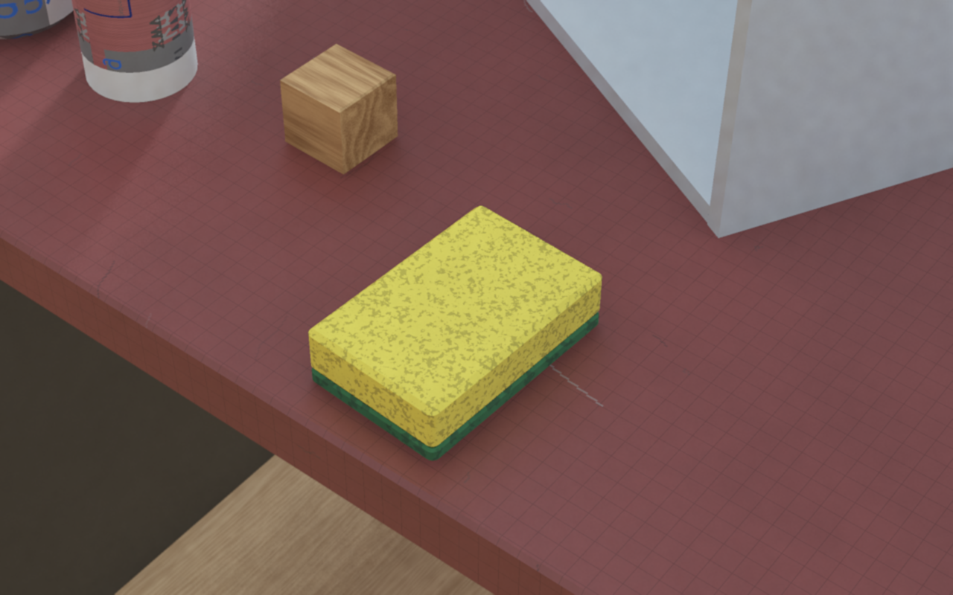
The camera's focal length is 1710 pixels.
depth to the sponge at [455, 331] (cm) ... 57.2
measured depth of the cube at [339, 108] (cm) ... 64.9
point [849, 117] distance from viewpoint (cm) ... 63.1
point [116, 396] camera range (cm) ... 153.0
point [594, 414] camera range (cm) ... 57.9
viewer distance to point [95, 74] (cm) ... 70.0
